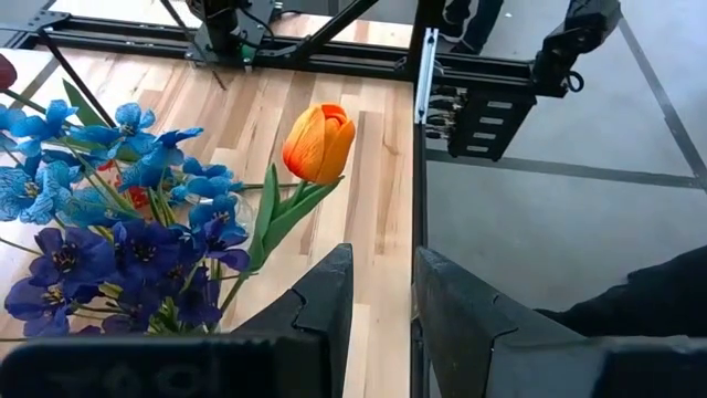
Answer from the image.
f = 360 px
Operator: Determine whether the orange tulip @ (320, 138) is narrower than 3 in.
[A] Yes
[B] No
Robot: [A] Yes
